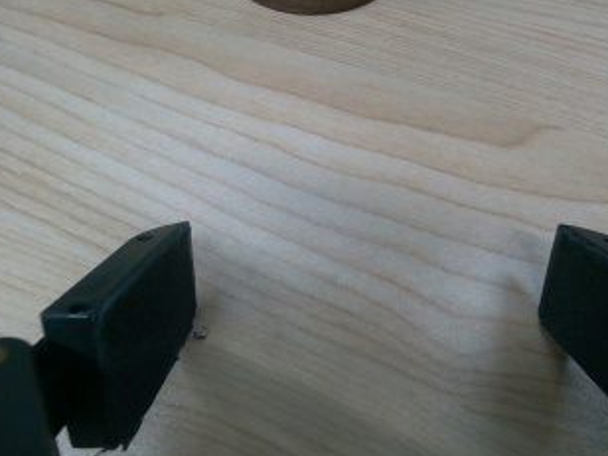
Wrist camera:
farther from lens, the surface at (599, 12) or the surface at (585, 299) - The surface at (599, 12).
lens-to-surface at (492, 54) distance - 14 cm.
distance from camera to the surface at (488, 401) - 9 cm.
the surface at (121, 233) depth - 12 cm.
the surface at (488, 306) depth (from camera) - 10 cm.
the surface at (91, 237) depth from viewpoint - 12 cm.
